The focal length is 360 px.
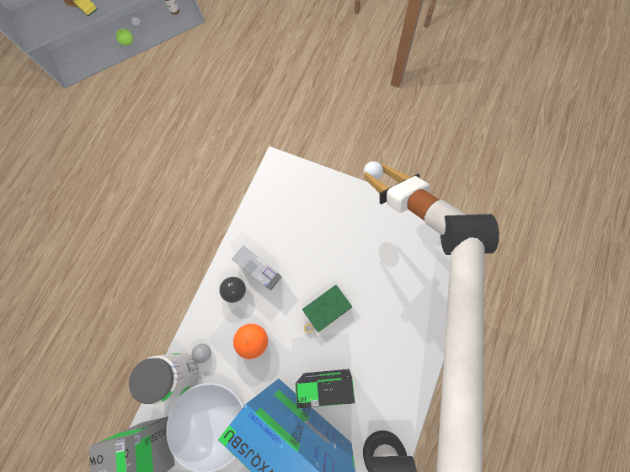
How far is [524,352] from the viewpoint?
1.488 m

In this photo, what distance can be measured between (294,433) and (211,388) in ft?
0.948

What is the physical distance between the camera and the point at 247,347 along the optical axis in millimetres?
730

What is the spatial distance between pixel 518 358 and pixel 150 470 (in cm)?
140.0

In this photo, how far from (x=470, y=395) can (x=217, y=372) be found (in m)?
0.536

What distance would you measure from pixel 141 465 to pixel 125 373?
42.25 inches

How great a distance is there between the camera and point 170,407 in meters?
0.771

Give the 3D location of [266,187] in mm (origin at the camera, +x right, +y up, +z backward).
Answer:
(-117, 120, -887)

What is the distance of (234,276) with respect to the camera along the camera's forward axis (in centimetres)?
83.5

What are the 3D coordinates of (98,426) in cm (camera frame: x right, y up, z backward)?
(-88.5, -78.2, -151.2)

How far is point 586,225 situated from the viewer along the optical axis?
1.606 metres

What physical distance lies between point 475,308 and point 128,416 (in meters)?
1.563

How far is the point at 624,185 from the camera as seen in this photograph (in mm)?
1643

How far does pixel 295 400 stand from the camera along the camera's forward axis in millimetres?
702

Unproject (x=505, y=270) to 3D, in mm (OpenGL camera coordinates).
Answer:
(831, -148, -1577)

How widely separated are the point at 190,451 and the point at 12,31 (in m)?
2.014

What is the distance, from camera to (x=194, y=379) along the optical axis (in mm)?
755

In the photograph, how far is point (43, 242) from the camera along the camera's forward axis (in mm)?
1735
